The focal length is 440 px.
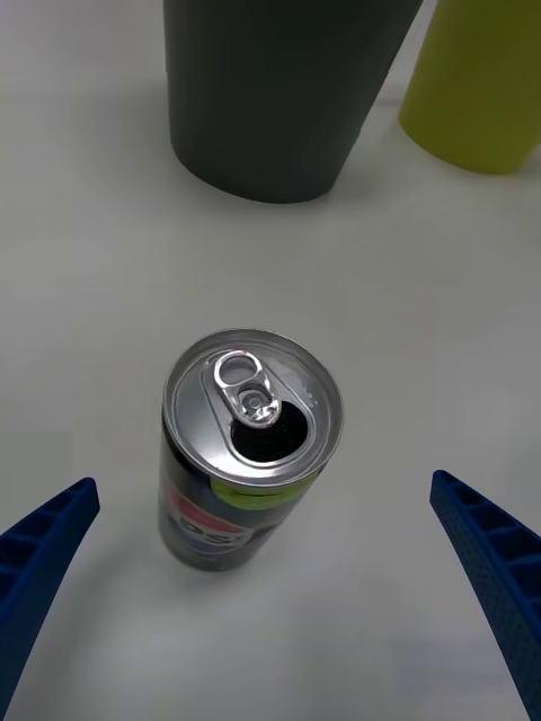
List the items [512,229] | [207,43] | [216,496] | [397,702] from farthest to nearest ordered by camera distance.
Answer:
[512,229]
[207,43]
[397,702]
[216,496]

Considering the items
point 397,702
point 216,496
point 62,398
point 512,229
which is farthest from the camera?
point 512,229

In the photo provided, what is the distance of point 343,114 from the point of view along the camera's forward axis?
0.322 meters

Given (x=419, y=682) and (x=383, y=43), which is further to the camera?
(x=383, y=43)

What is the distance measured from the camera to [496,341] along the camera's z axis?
327 mm

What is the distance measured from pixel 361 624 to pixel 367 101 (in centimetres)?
34.5

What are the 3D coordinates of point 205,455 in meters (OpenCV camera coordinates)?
(-0.017, 0.025, 0.119)

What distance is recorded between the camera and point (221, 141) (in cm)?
33.1

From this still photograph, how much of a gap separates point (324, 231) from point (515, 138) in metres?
0.259

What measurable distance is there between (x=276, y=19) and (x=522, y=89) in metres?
0.281

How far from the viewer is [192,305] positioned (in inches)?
11.22

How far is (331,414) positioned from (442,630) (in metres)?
0.143

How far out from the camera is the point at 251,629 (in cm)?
18.8

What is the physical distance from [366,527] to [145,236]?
23.9 cm

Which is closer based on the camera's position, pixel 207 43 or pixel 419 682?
pixel 419 682

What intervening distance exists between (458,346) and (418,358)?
0.124 ft

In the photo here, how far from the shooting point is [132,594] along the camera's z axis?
18.6 cm

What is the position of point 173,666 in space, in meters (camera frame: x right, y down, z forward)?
(-0.038, 0.121, 0.175)

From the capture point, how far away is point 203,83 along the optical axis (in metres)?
0.305

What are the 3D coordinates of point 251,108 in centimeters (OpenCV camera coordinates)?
(-1.2, -17.7, 30.6)

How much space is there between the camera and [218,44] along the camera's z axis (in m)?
0.282

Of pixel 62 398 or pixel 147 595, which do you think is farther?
pixel 62 398

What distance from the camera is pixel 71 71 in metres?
0.422
